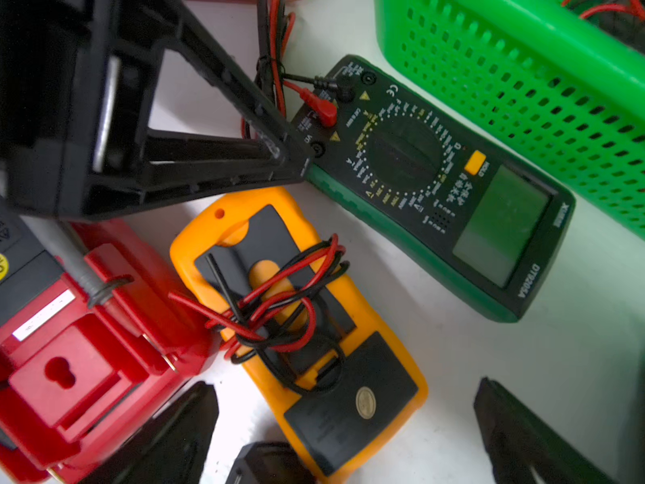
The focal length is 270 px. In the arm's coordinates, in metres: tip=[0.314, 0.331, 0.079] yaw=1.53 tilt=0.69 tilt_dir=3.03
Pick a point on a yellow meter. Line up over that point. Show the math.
Yellow meter: pixel (348, 403)
Going straight down, the gripper lands at: (340, 373)
Gap right in the picture: about 0.005 m
Gap up in the picture: about -0.013 m
Picture right, in the arm's axes = (cos(yaw), sin(yaw)) = (cos(1.53), sin(1.53)) = (0.041, 0.999)
Picture up, in the arm's axes = (-sin(yaw), cos(yaw)) = (-0.999, 0.041)
Move = gap right * picture right + gap up * picture up = 0.005 * (0.041, 0.999) + (-0.013) * (-0.999, 0.041) = (0.013, 0.004) m
New position = tip + move = (0.314, 0.331) + (0.013, 0.004) = (0.327, 0.335) m
Distance to move = sqrt(0.013^2 + 0.004^2) = 0.014 m
Lined up before moving (within 0.02 m)? 0.014 < 0.02, so yes
